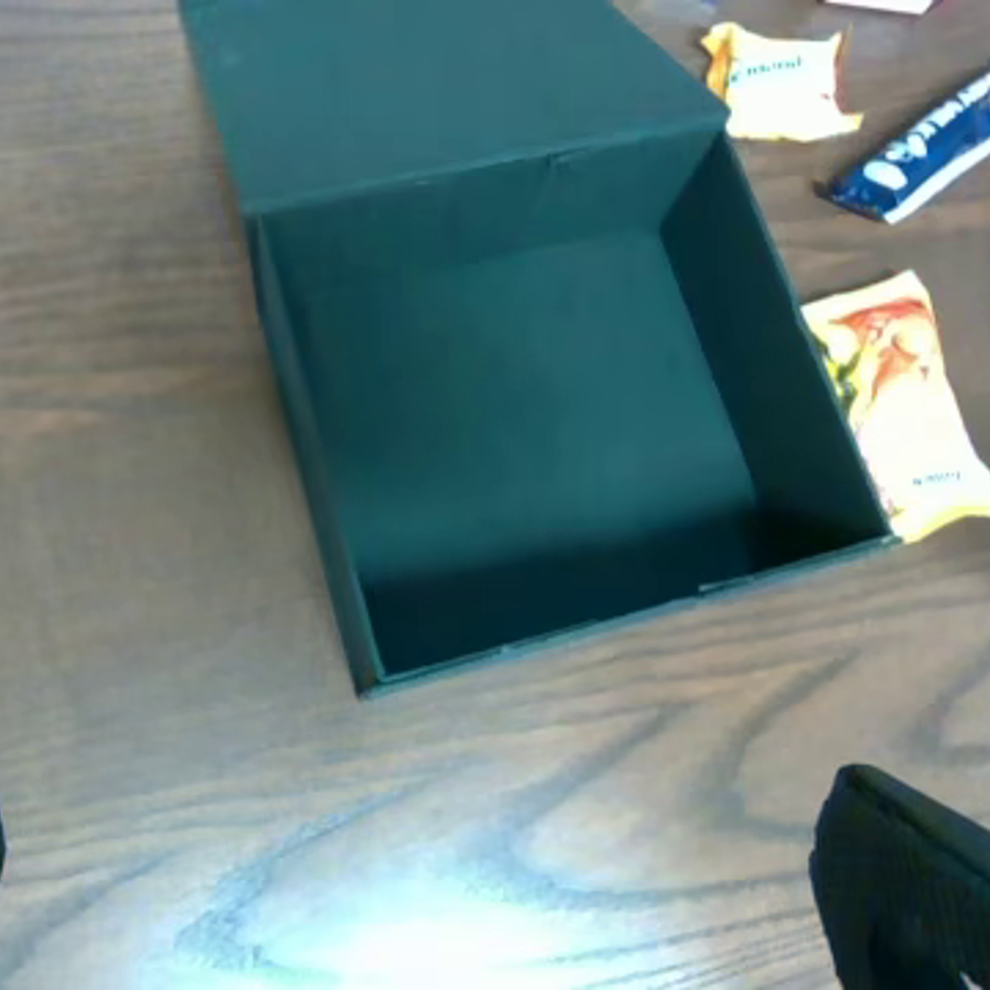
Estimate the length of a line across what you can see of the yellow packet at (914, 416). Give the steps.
Real size: about 11.6 cm
Opposite edges: (860, 289), (958, 519)
Size in pixels = sqrt((958 - 860)^2 + (519 - 289)^2) = 250 px
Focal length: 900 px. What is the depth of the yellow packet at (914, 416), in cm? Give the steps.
Depth = focal length * real size / size in pixels = 900 * 11.6 / 250 = 41.8 cm
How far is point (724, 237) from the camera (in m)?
0.38
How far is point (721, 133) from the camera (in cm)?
35.9
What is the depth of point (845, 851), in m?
0.09
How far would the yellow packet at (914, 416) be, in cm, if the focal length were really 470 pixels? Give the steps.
Depth = focal length * real size / size in pixels = 470 * 11.6 / 250 = 21.8 cm
